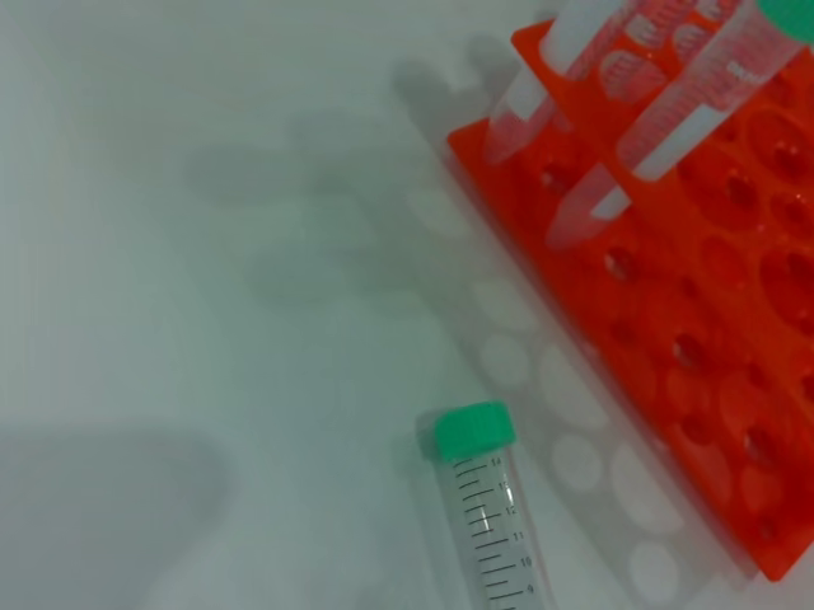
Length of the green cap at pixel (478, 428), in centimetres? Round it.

2 cm

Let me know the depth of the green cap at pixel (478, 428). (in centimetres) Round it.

20 cm

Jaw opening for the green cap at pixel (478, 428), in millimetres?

12 mm

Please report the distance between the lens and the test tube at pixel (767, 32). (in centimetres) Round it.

16 cm

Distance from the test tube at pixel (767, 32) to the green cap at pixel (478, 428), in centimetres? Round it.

11 cm

